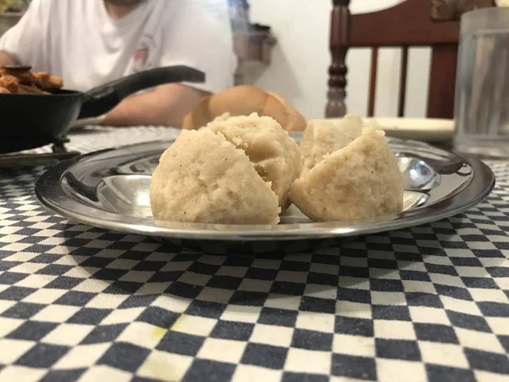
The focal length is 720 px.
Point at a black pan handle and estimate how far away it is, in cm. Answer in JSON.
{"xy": [134, 86], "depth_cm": 80.3}
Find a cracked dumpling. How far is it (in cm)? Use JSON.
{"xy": [209, 184], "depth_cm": 40.2}
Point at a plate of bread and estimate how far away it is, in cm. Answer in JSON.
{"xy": [266, 178], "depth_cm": 44.0}
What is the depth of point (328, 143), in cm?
50.1
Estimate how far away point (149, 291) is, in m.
0.387
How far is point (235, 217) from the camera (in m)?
0.399
